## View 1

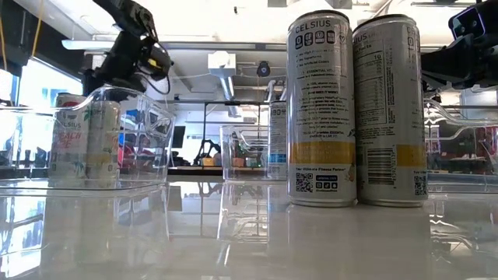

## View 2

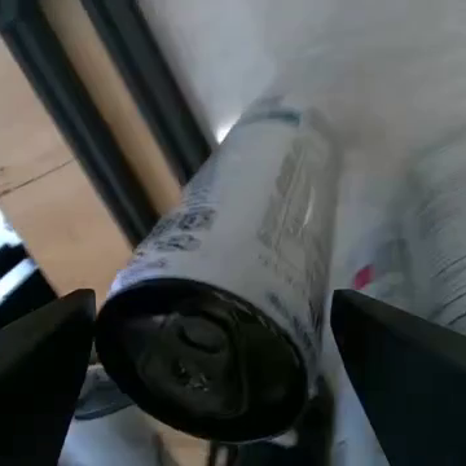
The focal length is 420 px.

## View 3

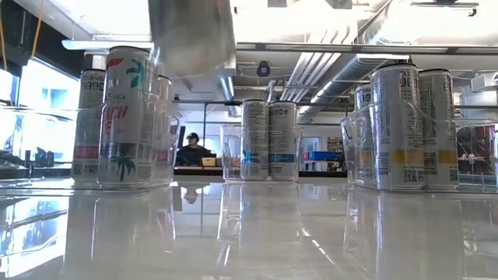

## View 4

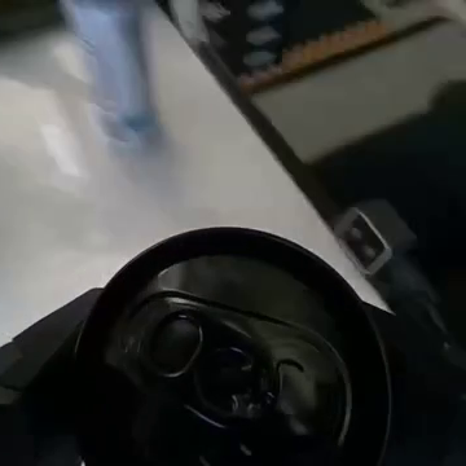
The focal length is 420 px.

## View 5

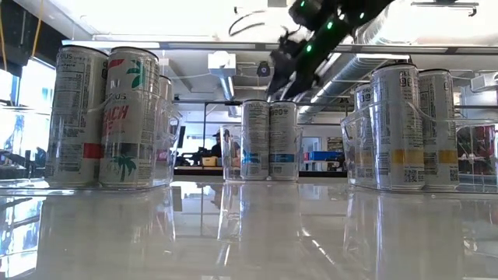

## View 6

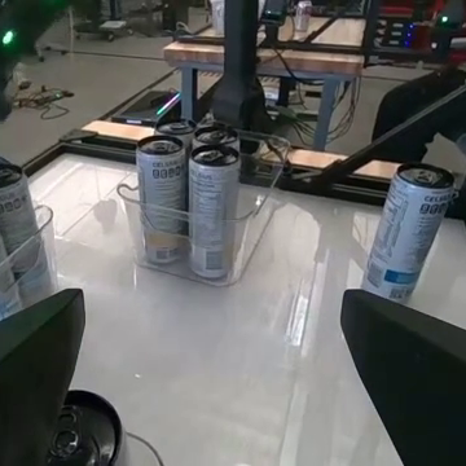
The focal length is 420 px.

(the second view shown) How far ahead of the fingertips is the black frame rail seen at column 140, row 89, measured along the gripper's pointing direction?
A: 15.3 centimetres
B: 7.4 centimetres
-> A
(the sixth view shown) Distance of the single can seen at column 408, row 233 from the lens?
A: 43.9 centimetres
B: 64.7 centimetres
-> A
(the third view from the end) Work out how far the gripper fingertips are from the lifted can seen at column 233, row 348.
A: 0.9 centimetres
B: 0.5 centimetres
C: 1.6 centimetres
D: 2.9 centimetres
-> D
